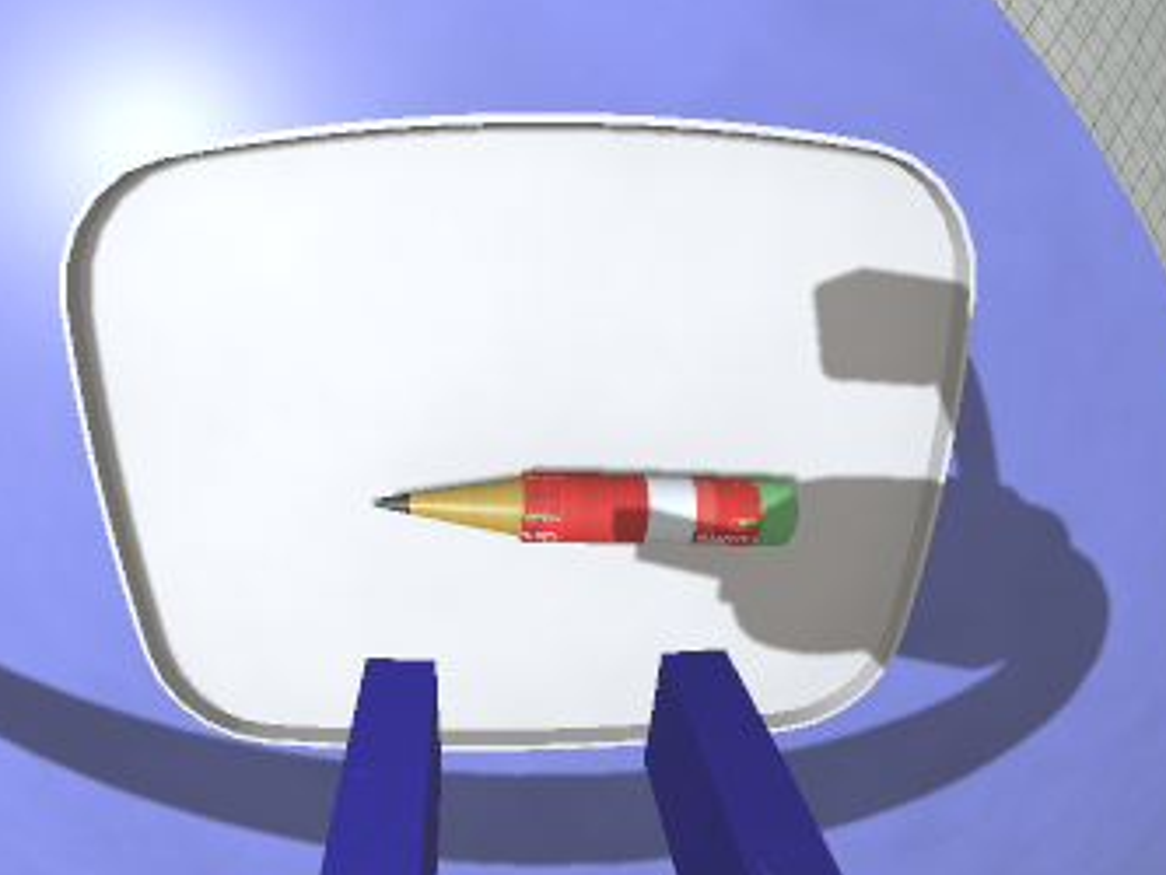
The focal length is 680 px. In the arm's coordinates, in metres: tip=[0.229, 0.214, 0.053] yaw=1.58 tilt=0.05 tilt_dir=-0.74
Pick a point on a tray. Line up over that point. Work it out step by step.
Tray: pixel (491, 358)
Spot straight below the gripper: (525, 482)
Gap right in the picture ~ -0.009 m
Gap up in the picture ~ 0.029 m
Picture right, in the arm's axes = (cos(yaw), sin(yaw)) = (cos(1.58), sin(1.58)) = (-0.009, 1.000)
Picture up, in the arm's axes = (-sin(yaw), cos(yaw)) = (-1.000, -0.009)
Move = gap right * picture right + gap up * picture up = -0.009 * (-0.009, 1.000) + 0.029 * (-1.000, -0.009) = (-0.029, -0.009) m
New position = tip + move = (0.229, 0.214) + (-0.029, -0.009) = (0.200, 0.205) m
Distance to move = sqrt((-0.029)**2 + (-0.009)**2) = 0.030 m
Lined up before the move (within 0.02 m)? 0.030 >= 0.02, so no
